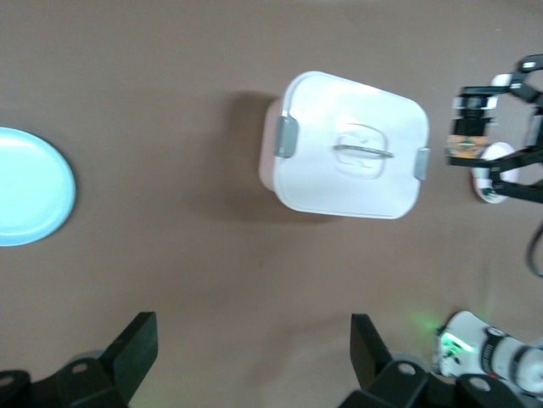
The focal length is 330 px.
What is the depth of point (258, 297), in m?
0.733
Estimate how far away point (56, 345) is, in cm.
58.3
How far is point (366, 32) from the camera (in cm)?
74.9
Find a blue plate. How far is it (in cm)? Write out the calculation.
Position in the image: (36, 176)
Edge pixels: (37, 138), (37, 240)
Size in the image = 240 - 138 = 102 px
Physical size: about 16.5 cm
Distance from the camera = focal length * physical size / size in the image = 330 * 16.5 / 102 = 53.4 cm
